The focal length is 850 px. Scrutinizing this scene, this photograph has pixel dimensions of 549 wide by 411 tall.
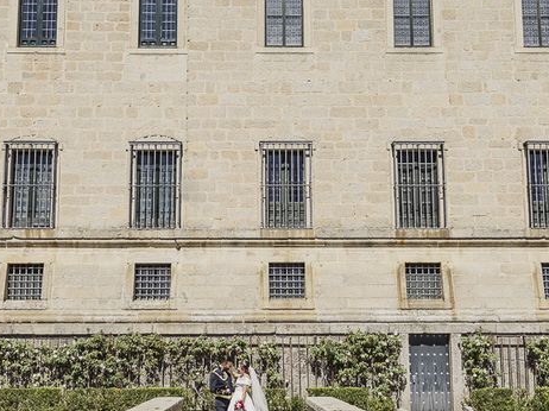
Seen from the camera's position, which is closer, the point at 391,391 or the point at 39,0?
the point at 391,391

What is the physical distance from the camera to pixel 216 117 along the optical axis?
2693 centimetres

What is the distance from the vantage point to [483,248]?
2619cm

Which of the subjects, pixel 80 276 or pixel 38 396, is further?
pixel 80 276

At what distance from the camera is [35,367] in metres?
23.0

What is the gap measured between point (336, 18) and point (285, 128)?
406 centimetres

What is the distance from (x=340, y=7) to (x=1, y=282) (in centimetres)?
1376

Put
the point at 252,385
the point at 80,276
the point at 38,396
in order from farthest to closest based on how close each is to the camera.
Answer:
the point at 80,276 → the point at 38,396 → the point at 252,385

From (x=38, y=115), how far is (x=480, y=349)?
15.2m

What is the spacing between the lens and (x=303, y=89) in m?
27.1

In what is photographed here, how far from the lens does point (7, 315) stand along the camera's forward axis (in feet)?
81.7

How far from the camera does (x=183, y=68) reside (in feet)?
89.0

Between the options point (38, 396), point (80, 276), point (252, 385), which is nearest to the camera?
point (252, 385)

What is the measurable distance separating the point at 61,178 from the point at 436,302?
12.2 meters

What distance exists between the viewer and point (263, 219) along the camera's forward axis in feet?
86.4

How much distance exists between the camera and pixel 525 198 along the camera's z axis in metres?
26.7

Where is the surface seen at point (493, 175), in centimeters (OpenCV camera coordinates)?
(689, -95, 2683)

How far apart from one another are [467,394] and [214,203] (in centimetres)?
946

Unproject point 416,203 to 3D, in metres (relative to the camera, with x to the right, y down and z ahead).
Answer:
(4.45, -0.05, 26.67)

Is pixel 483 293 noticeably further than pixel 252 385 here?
Yes

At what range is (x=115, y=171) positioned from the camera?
2658 cm

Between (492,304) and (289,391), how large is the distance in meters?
6.98

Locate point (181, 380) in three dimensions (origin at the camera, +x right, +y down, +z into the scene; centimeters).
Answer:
(-254, 478, 2296)
